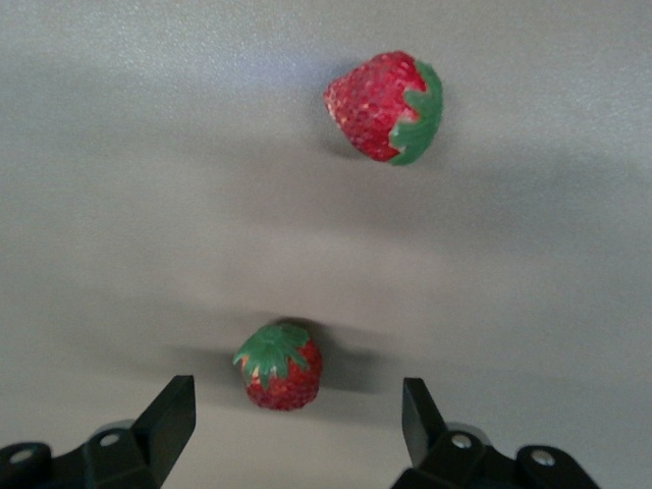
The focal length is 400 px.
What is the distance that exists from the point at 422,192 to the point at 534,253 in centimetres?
4.9

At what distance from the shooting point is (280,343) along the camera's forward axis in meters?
0.143

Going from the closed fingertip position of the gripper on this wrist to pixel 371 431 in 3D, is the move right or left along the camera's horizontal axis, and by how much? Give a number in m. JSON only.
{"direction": "right", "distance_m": 0.030}

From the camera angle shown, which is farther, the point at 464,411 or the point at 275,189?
the point at 464,411

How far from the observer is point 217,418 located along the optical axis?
0.586ft

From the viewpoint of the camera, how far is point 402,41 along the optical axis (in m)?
0.127

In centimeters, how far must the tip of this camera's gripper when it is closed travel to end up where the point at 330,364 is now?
1.5

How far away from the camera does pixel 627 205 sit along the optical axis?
0.460 feet

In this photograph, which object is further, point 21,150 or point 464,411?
point 464,411

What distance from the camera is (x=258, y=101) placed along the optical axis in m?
0.135

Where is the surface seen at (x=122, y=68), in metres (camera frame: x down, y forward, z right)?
(-0.060, 0.133, -0.070)

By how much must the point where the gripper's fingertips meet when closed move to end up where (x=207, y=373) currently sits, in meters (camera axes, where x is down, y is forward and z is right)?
(-0.004, 0.007, -0.042)

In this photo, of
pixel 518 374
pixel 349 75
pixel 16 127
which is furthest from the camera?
pixel 518 374

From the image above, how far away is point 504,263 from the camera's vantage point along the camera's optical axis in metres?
0.149

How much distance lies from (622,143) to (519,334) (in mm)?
79

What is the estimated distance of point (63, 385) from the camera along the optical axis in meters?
0.176

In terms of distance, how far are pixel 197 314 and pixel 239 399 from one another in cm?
4.5

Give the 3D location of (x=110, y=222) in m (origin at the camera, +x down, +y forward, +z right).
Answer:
(-0.009, 0.151, -0.084)

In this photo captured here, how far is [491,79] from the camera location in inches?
5.09

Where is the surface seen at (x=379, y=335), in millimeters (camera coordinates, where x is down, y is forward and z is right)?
(37, 161, 21)

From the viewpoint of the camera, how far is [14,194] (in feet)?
0.488

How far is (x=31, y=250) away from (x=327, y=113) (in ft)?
0.424

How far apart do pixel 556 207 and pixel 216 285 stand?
0.432 ft

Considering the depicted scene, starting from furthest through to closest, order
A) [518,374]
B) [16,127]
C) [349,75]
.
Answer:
[518,374] → [16,127] → [349,75]

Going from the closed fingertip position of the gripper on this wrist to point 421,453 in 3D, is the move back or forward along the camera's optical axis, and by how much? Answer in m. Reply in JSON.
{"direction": "back", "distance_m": 0.044}

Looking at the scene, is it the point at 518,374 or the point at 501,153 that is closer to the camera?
the point at 501,153

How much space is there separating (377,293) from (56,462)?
0.112 m
